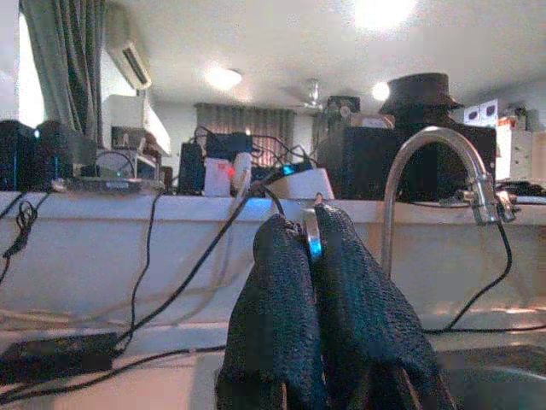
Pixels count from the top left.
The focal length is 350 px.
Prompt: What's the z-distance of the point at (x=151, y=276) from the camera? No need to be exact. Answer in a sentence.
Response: The picture puts the point at (x=151, y=276) at a depth of 49 cm.

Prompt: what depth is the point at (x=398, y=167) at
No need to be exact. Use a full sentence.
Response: The distance from the camera to the point at (x=398, y=167) comes out to 49 cm.

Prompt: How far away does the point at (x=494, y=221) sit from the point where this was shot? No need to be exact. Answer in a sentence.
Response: The distance from the camera to the point at (x=494, y=221) is 35 cm.

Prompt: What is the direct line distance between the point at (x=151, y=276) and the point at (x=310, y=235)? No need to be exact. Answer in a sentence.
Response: The direct distance between the point at (x=151, y=276) and the point at (x=310, y=235) works out to 46 cm.

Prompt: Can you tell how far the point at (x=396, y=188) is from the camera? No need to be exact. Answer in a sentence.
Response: The estimated depth of the point at (x=396, y=188) from the camera is 51 cm.

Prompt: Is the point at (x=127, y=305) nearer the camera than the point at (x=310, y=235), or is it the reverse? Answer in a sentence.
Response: In this photo, of the point at (x=127, y=305) and the point at (x=310, y=235), the one closer to the camera is the point at (x=310, y=235).

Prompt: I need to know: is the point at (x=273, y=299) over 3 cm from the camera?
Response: Yes

